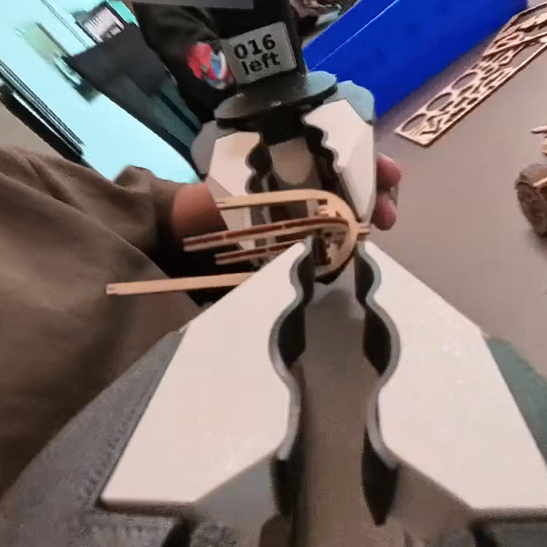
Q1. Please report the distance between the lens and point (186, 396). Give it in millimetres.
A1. Depth: 82 millimetres.

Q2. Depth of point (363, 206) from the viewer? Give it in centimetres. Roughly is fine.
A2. Its depth is about 17 centimetres.

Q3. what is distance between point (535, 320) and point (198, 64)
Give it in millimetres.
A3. Around 1104 millimetres.

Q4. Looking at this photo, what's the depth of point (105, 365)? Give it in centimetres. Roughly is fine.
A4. It's roughly 30 centimetres from the lens.

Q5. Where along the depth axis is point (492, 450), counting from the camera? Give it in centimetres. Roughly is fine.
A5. 7 centimetres, roughly.

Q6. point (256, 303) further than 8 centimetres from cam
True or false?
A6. true

